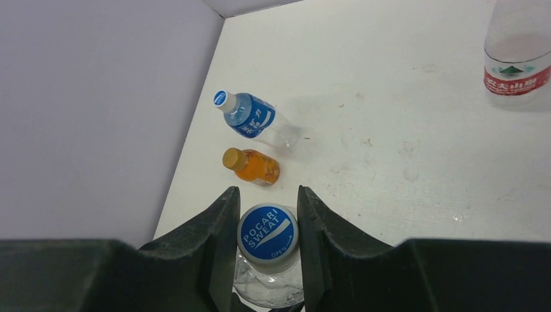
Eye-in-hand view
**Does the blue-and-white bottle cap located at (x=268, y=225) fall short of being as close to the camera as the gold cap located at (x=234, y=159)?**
no

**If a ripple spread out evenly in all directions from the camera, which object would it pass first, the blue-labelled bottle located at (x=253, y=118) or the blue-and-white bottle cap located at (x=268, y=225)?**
the blue-and-white bottle cap

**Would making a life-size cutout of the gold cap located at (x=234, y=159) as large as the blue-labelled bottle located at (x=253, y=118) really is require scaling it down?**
no

